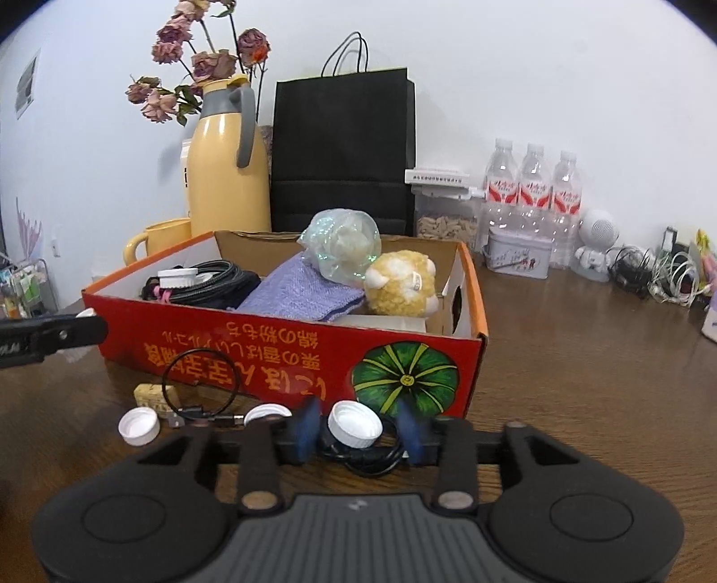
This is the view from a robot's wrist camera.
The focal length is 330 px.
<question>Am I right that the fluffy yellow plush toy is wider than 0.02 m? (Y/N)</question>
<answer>Y</answer>
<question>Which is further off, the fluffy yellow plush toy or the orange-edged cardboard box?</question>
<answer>the fluffy yellow plush toy</answer>
